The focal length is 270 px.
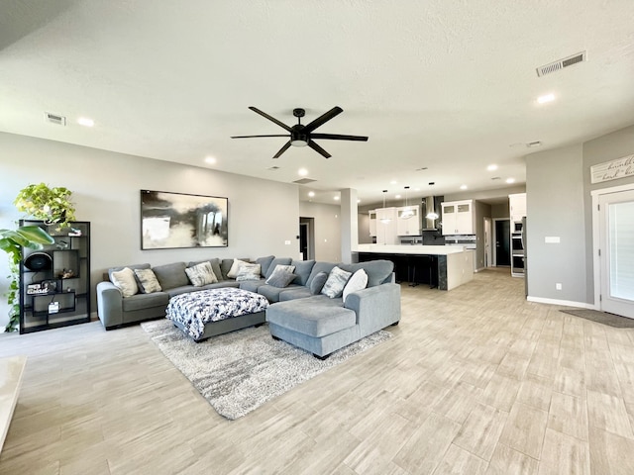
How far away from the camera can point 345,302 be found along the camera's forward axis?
340 cm

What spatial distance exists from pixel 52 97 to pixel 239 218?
389cm

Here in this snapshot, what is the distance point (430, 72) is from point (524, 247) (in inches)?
202

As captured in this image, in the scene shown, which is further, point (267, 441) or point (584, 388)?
point (584, 388)

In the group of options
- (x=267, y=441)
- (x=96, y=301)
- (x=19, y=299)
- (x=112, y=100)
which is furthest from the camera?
(x=96, y=301)

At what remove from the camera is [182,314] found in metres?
3.59

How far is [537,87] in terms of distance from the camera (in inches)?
114

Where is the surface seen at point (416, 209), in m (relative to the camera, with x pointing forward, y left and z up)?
(10.88, -4.00, 1.14)

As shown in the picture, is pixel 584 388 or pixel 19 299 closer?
pixel 584 388

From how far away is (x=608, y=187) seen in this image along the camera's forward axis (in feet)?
14.4

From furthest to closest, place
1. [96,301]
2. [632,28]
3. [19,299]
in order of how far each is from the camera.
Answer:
[96,301], [19,299], [632,28]

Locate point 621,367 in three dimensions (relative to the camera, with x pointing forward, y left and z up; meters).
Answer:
(2.66, -3.00, -1.28)

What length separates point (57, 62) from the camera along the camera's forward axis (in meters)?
2.43

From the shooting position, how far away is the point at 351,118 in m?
3.57

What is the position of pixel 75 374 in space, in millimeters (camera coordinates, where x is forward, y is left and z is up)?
(2701, 2409, -1370)

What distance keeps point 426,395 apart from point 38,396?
331cm

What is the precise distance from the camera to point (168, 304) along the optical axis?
4.34m

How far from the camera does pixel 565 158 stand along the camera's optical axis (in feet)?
16.1

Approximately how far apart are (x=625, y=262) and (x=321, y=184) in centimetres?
627

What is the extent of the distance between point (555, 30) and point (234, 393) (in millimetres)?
3894

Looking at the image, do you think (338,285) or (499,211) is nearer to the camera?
(338,285)

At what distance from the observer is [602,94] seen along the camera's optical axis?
10.1 feet

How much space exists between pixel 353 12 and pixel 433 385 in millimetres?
3041
